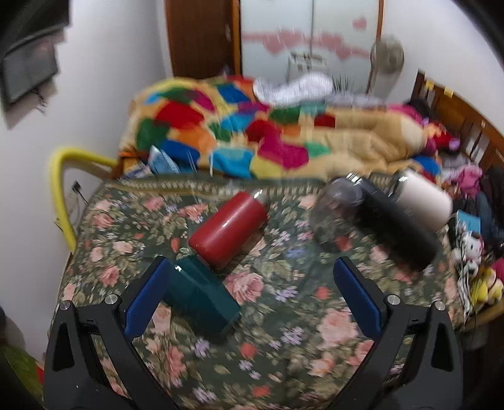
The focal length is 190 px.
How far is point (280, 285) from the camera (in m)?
0.248
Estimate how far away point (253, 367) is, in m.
0.177
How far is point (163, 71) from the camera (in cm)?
196.4
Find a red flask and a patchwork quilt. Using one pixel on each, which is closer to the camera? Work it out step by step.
Red flask: pixel (219, 239), depth: about 23.9 cm
Patchwork quilt: pixel (212, 123), depth: about 65.2 cm
Depths: 23.9 < 65.2
Closer to the camera: red flask
